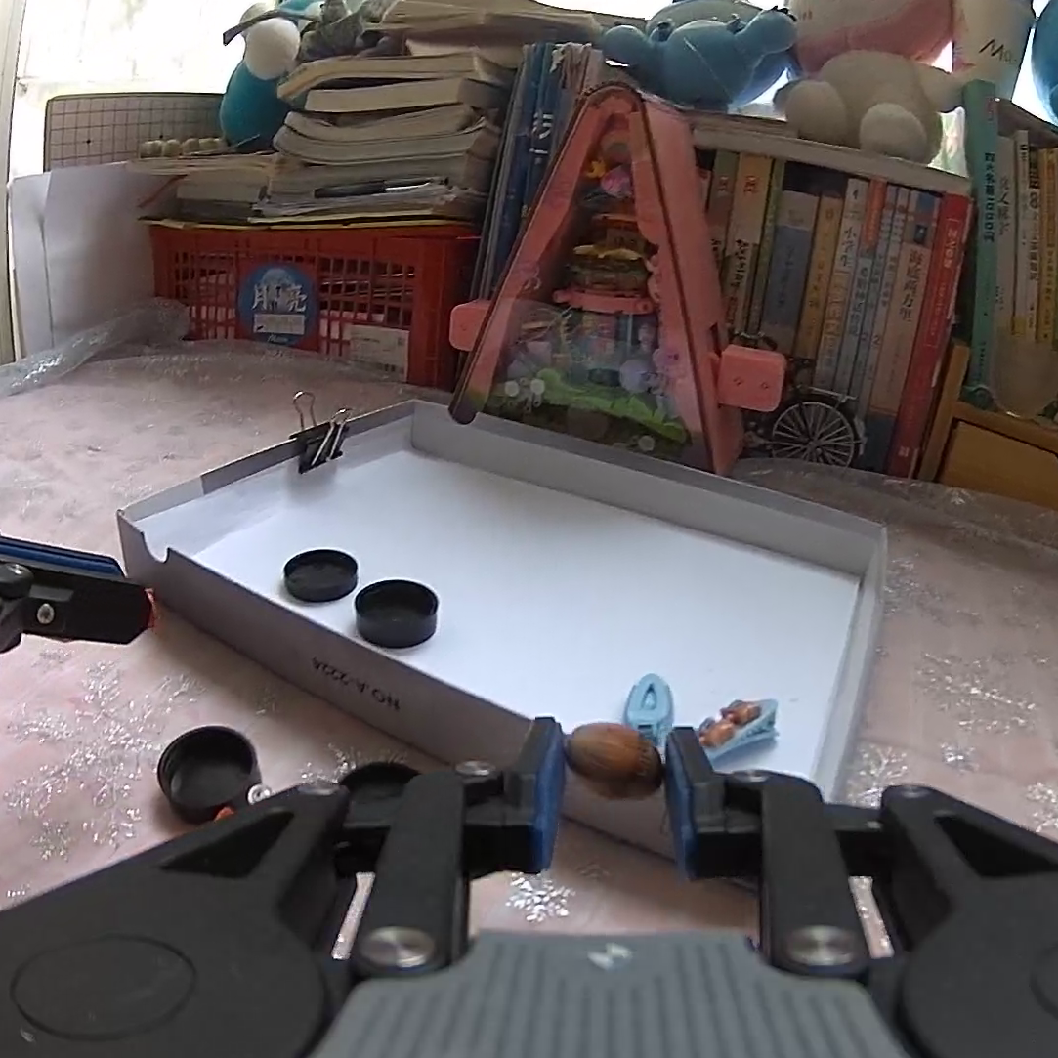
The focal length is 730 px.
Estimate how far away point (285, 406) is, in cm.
50.1
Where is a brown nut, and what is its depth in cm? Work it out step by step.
Location: (619, 748)
Endpoints: (613, 723), (613, 798)
Size in pixels = 798 - 723 = 75 px
Actual size ≈ 1.5 cm
Depth = focal length × actual size / size in pixels = 730 × 1.5 / 75 = 14.6 cm
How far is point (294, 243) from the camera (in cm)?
55.3
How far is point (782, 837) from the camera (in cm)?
7.9
